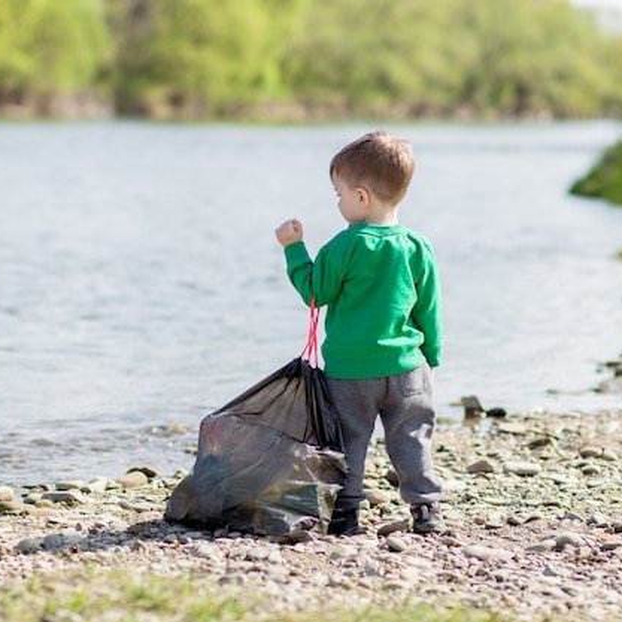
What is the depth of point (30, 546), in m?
6.496
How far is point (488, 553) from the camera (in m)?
6.305
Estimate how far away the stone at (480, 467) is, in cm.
871.1
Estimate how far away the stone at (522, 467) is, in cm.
862.5
